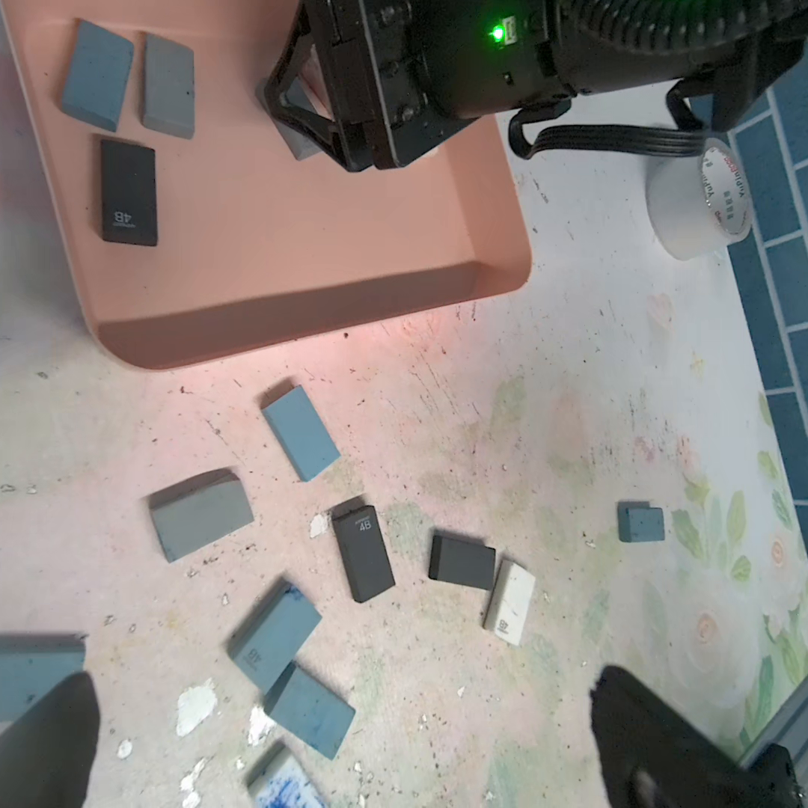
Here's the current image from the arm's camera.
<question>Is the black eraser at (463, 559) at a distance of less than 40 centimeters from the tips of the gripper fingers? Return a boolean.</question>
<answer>true</answer>
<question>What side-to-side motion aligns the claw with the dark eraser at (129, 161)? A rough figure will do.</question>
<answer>11 centimeters to the left</answer>
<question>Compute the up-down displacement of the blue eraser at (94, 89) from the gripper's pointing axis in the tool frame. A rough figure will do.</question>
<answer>10 centimeters up</answer>
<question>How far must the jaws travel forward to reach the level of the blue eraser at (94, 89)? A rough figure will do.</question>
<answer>roughly 22 centimeters</answer>
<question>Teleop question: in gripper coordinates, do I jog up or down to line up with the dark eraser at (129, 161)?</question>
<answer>up</answer>
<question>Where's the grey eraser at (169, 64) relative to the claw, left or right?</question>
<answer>left</answer>
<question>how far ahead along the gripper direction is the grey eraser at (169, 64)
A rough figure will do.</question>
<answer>roughly 25 centimeters</answer>
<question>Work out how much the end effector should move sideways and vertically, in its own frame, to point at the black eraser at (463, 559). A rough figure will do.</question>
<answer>7 centimeters to the right, 14 centimeters down</answer>
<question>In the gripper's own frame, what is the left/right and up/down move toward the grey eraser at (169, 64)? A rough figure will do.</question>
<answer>9 centimeters to the left, 11 centimeters up</answer>
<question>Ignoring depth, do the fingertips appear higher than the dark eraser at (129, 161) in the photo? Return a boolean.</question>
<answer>false</answer>
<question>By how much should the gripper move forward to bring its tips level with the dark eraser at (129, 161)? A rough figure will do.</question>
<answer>roughly 21 centimeters</answer>
